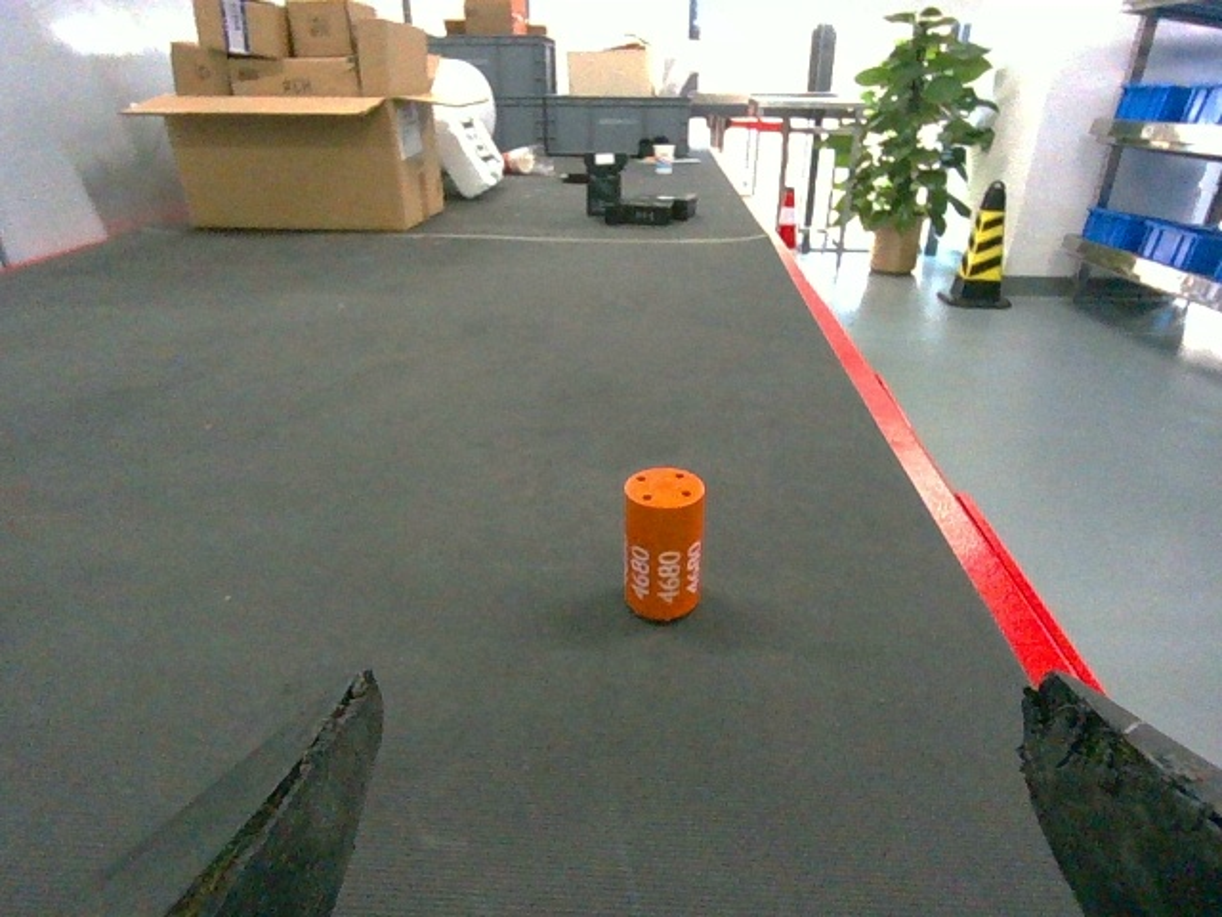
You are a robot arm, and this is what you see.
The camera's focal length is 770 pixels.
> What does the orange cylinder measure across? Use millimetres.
~43 millimeters
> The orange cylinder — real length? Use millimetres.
~88 millimeters
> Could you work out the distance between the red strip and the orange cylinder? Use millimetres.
~235 millimeters
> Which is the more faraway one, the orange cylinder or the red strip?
the red strip
